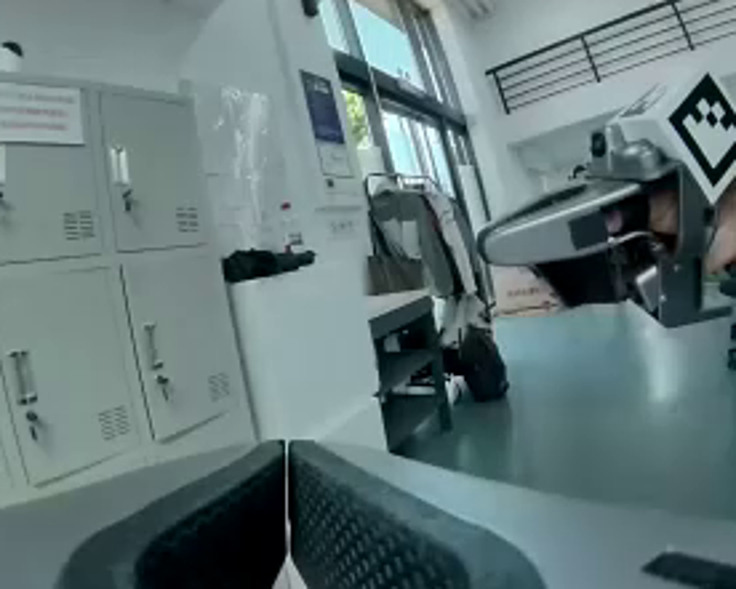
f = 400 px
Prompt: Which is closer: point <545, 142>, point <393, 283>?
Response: point <393, 283>

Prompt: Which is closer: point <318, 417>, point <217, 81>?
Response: point <318, 417>

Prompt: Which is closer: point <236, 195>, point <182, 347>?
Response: point <182, 347>

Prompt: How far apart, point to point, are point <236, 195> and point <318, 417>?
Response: 0.78 meters

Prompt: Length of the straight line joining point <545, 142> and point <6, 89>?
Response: 6.94 meters

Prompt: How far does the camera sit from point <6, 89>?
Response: 0.60 meters

